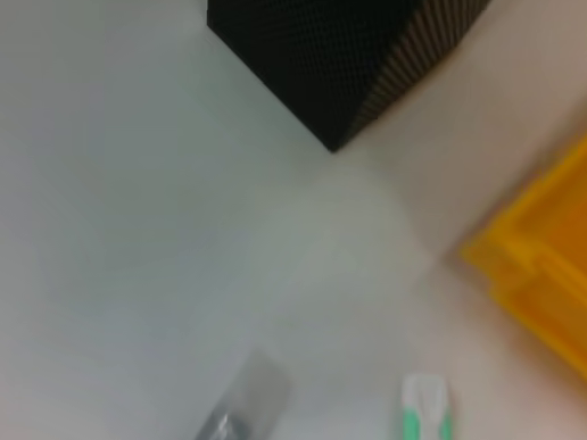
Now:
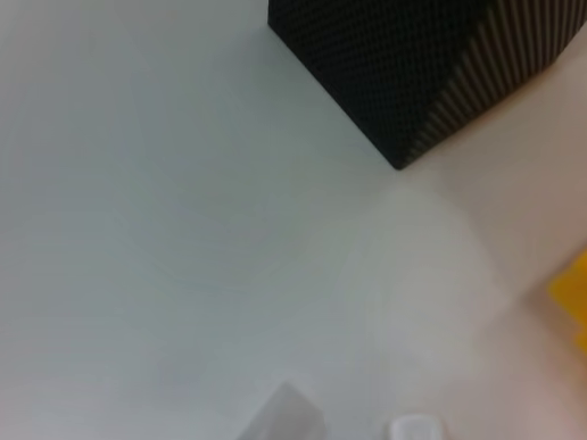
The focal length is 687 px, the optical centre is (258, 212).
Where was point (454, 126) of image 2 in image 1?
[378, 112]
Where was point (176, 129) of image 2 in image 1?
[132, 130]
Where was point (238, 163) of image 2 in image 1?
[192, 157]
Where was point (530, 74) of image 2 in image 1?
[440, 60]
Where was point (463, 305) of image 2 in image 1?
[396, 266]
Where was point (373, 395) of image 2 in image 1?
[327, 350]
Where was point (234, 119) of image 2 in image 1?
[185, 117]
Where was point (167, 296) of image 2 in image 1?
[142, 283]
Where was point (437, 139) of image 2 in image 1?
[365, 124]
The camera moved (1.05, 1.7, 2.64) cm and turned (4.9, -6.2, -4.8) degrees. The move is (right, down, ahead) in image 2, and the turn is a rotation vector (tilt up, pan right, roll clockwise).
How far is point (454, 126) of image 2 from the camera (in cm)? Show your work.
In image 1: (378, 112)
Lens distortion: small
Corrected for the turn = (378, 112) rotated by (-4.9, 6.2, 4.8) degrees = (461, 183)
Parallax in y = 183 - 126 = 57 px
Pixels from centre = 183 - 212 = -29 px
Depth = (focal length * move down - pixels from centre * move ahead) / parallax = (687 * 1.7 - (-29) * 2.64) / 57 = (1167.9 - (-76.56)) / 57 = 1244.46 / 57 = 21.8 cm
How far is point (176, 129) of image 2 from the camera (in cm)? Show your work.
In image 1: (132, 130)
Lens distortion: small
Corrected for the turn = (132, 130) rotated by (-4.9, 6.2, 4.8) degrees = (213, 183)
Parallax in y = 183 - 129 = 54 px
Pixels from centre = 183 - 212 = -29 px
Depth = (focal length * move down - pixels from centre * move ahead) / parallax = (687 * 1.7 - (-29) * 2.64) / 54 = (1167.9 - (-76.56)) / 54 = 1244.46 / 54 = 23.0 cm
